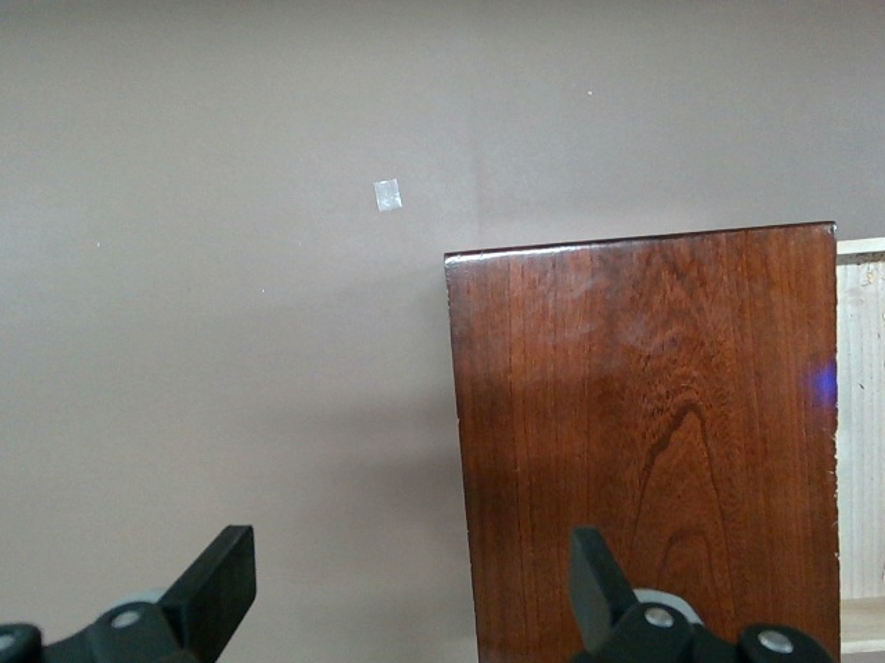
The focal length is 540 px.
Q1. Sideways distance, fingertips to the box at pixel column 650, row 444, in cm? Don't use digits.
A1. Fifteen centimetres right

